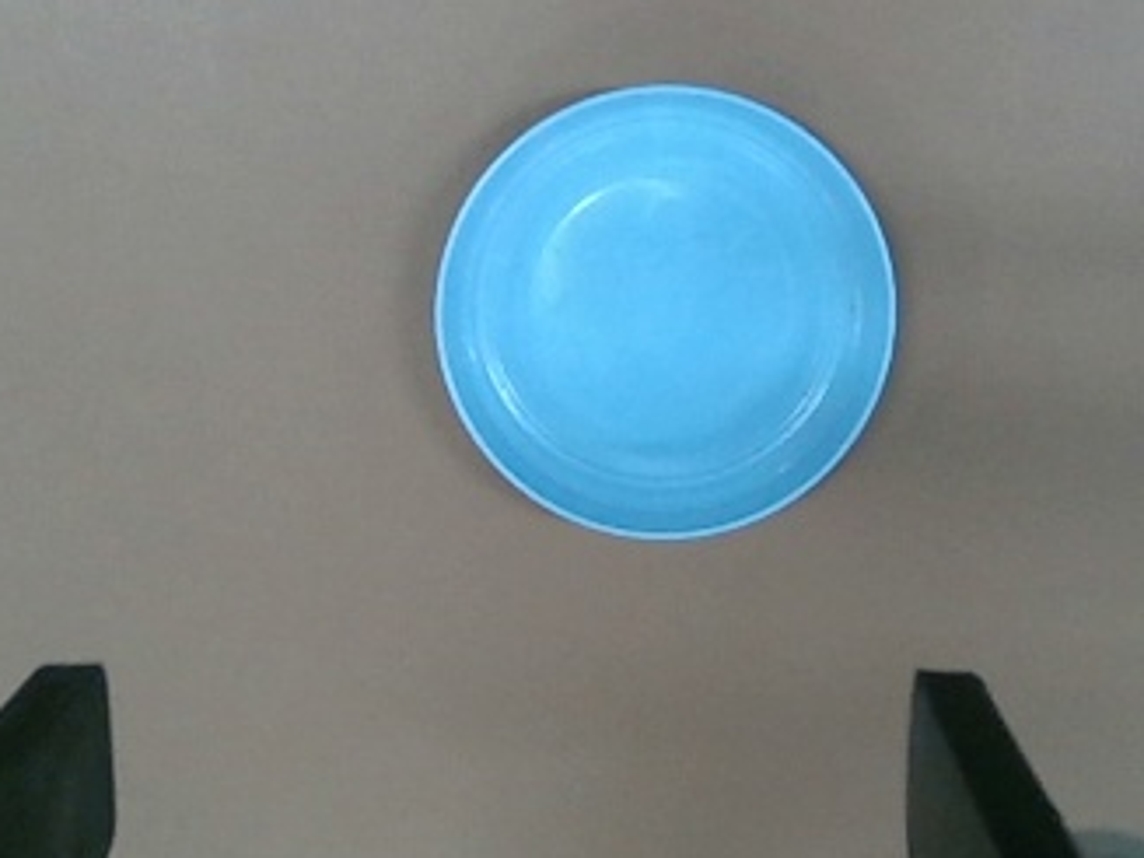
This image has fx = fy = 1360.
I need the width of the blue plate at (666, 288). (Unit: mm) 198 millimetres
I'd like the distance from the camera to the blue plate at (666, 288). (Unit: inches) 23.9 inches
